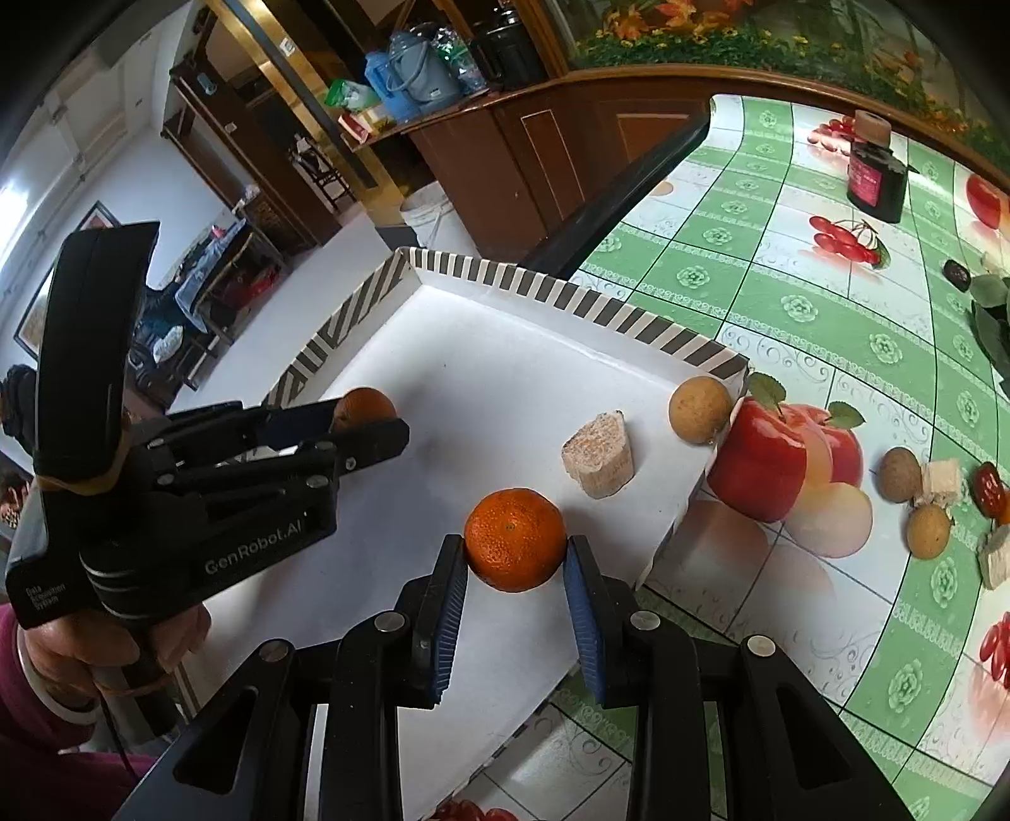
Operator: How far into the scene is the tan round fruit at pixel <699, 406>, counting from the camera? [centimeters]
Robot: 14.0 centimeters
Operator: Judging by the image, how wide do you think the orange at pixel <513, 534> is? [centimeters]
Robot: 3.0 centimeters
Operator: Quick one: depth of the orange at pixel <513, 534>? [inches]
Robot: 4.3 inches
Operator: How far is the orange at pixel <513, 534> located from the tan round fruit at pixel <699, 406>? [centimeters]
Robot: 9.0 centimeters
